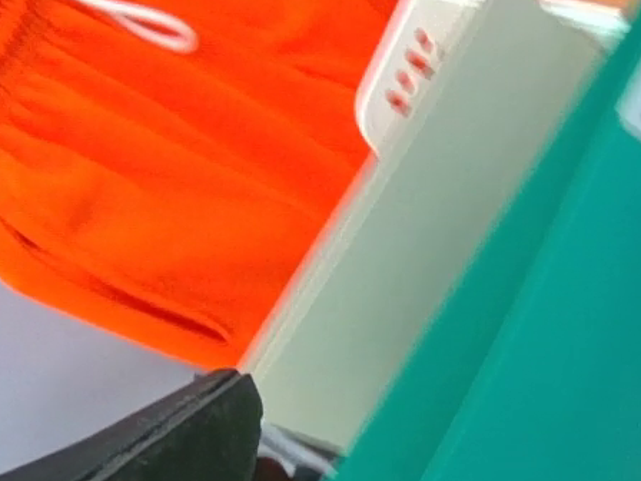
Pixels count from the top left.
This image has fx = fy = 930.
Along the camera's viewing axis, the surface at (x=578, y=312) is 0.329 metres out.
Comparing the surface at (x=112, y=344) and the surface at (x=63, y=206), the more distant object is the surface at (x=112, y=344).
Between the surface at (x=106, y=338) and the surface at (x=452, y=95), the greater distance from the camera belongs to the surface at (x=106, y=338).
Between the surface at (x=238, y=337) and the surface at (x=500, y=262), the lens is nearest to the surface at (x=500, y=262).
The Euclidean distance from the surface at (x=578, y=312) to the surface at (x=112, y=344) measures 0.706 metres.
